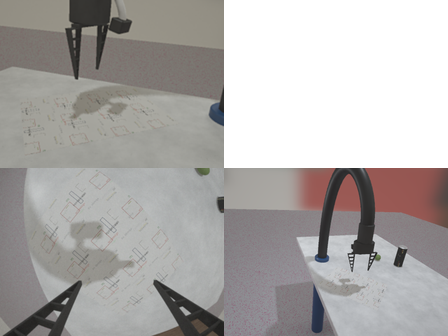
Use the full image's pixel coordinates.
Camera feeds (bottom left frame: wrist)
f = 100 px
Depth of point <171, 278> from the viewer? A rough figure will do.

20 cm

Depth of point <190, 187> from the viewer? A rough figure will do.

15 cm

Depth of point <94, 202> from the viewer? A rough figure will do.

16 cm

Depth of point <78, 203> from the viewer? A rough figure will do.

16 cm

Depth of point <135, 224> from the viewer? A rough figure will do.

17 cm

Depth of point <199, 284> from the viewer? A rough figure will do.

22 cm

